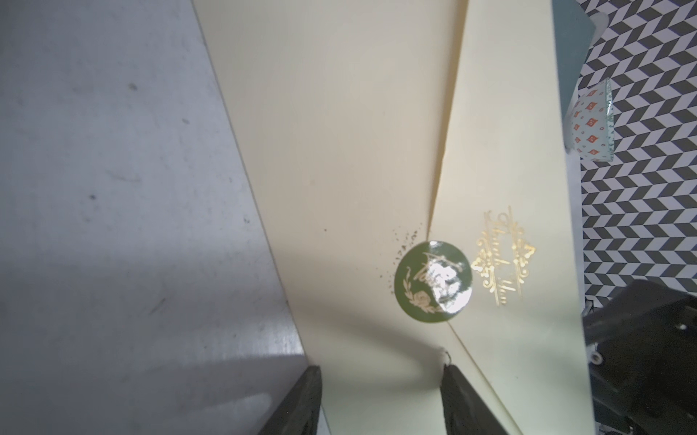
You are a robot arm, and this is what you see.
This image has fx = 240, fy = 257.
With respect to the picture, does the round green sticker head down or up to reach the cream envelope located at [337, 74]? Answer: up
From this view, does the round green sticker appear narrower than 1.6 centimetres? Yes or no? Answer: no
